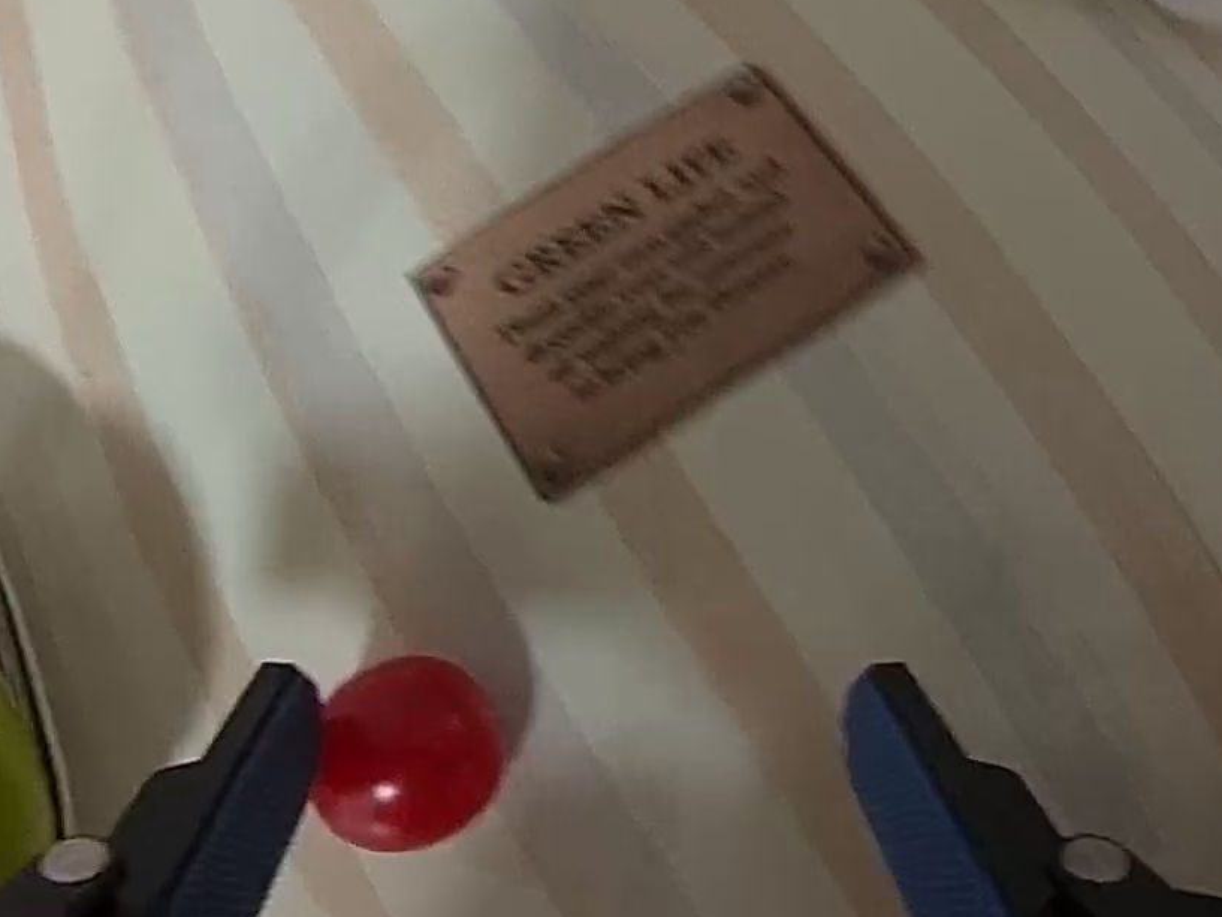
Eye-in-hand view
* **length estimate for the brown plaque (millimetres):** 75
